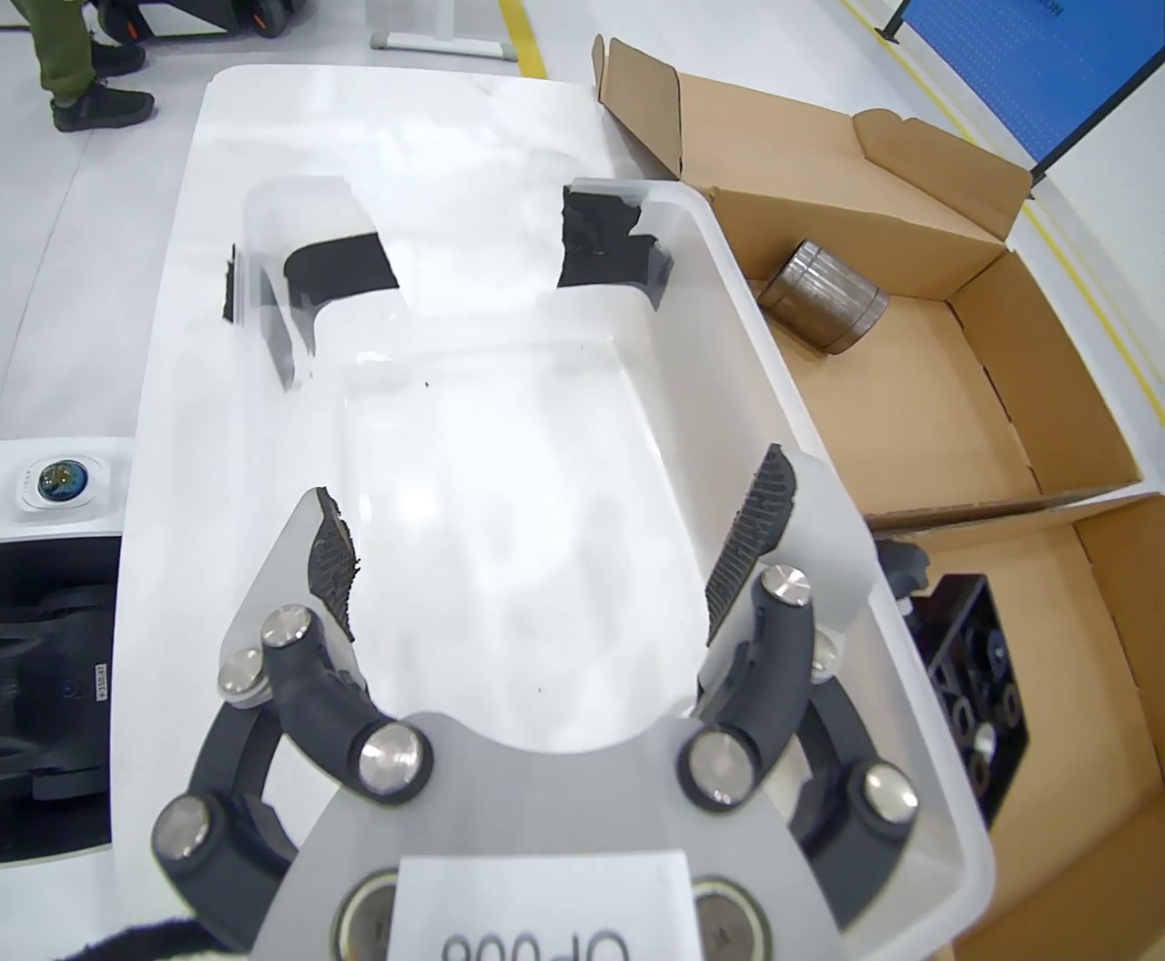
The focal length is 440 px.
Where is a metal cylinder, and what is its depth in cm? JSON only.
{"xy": [825, 294], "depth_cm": 28.1}
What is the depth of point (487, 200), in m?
0.31
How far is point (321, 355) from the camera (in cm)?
23.4
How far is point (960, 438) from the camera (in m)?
0.32
